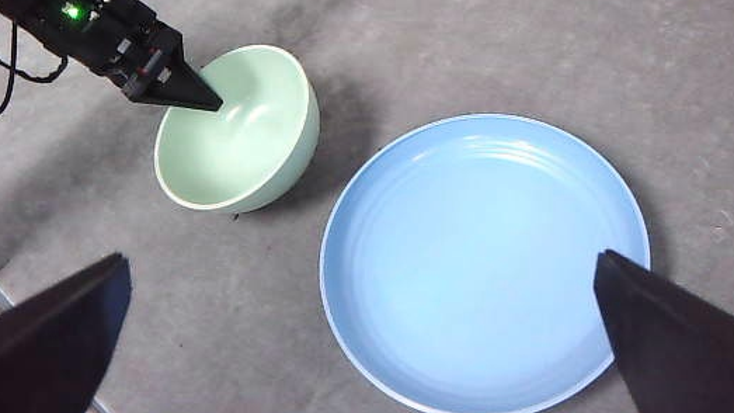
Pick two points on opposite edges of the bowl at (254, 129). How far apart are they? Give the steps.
Real span ≈ 13.4 cm
Edge pixels: (182, 205), (299, 65)
Span in the image = √((299 − 182)² + (205 − 65)²) = 182 px
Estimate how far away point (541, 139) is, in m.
0.427
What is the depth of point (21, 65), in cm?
69.2
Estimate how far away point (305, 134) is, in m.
0.448
